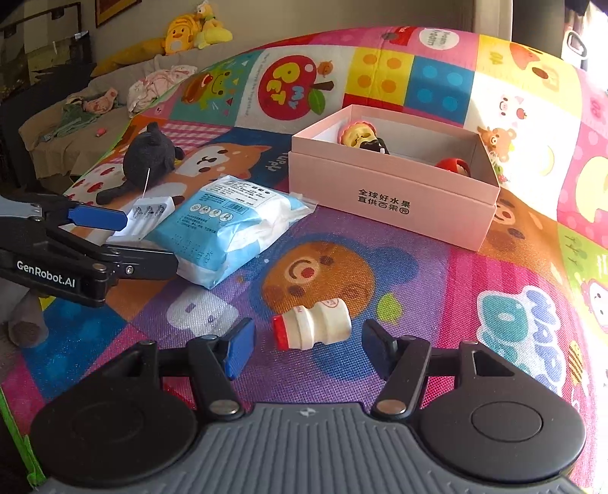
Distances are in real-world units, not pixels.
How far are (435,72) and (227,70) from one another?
41.2cm

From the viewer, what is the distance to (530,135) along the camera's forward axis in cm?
31.1

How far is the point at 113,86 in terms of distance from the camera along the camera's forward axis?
133.6cm

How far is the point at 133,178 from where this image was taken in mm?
297

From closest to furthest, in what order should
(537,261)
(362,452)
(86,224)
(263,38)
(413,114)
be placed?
(362,452)
(86,224)
(537,261)
(413,114)
(263,38)

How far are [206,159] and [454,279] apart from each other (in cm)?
36.3

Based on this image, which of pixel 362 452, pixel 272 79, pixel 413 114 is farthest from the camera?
pixel 272 79

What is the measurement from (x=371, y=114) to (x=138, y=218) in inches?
13.53

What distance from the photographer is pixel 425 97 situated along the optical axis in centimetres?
36.4

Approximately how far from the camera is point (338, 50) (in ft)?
1.306

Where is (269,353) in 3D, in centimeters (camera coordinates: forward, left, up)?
(16.6, 2.3, -6.0)

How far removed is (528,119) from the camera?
0.301 meters

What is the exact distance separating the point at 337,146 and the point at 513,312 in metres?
0.206

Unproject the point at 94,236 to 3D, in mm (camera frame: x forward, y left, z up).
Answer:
(251, 238, 22)

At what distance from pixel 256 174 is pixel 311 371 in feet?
0.848

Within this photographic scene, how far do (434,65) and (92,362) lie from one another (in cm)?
55.1

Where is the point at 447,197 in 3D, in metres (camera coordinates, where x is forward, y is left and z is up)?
(0.218, -0.120, 0.050)

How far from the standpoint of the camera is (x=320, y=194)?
277 mm

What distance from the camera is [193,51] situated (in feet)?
3.478

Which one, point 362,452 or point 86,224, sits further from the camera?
point 86,224

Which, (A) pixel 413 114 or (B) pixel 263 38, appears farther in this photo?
(B) pixel 263 38

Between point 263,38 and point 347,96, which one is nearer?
point 347,96

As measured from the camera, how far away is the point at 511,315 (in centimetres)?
17.8
